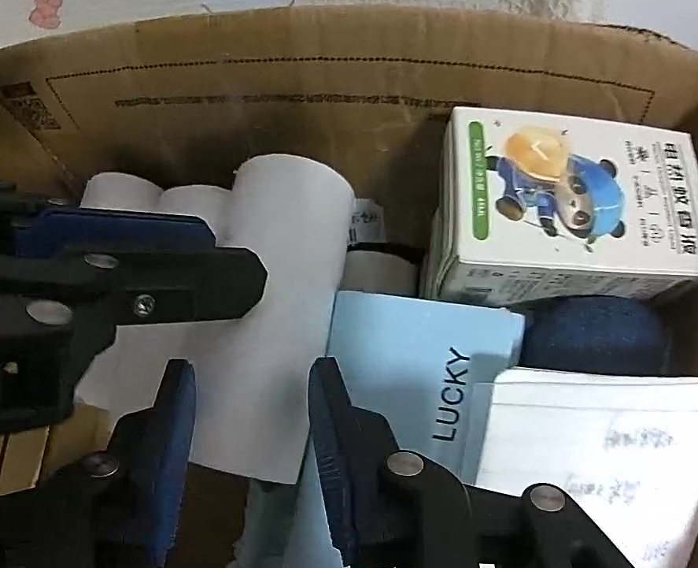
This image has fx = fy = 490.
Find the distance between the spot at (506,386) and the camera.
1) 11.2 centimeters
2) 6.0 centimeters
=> 1)
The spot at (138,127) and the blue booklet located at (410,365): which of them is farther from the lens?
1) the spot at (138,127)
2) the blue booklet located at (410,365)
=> 1)
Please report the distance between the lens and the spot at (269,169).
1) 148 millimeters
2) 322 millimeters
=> 1)
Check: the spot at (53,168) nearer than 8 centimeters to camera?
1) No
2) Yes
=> 1)
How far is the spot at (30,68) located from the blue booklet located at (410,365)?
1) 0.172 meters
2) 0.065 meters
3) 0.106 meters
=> 1)
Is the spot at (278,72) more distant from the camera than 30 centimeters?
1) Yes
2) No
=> 2)
